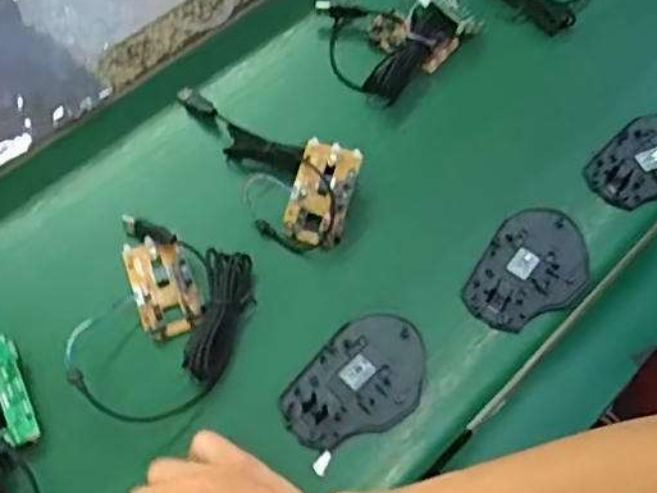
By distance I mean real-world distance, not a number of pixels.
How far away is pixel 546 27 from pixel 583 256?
0.834 feet

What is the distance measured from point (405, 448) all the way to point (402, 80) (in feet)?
1.046

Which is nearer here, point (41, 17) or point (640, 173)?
point (640, 173)

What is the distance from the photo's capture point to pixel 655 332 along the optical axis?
21.12 inches

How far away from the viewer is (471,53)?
69.5 centimetres

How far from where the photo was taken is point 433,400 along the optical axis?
51.1cm

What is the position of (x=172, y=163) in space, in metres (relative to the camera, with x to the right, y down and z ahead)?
(-0.131, -0.070, 0.624)

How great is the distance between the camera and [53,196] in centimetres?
60.6

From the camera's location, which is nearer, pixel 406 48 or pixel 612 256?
pixel 612 256

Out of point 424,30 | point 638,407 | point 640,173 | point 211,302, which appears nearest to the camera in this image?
point 211,302

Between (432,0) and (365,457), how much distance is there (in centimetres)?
41.4

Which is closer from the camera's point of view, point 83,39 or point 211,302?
point 211,302

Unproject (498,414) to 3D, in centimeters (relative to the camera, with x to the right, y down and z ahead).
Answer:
(11.5, 11.4, 51.1)

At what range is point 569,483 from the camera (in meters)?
0.416

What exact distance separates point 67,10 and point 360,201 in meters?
0.354

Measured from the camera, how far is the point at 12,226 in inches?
23.76

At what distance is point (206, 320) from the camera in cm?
53.0

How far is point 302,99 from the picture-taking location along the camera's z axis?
25.87 inches

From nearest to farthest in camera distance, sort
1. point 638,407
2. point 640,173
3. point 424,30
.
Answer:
point 640,173, point 424,30, point 638,407

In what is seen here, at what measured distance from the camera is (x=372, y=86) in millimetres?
651

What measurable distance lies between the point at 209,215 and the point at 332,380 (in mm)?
173

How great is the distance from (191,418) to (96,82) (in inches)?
12.58

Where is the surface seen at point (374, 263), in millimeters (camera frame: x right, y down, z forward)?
(35, 13, 565)
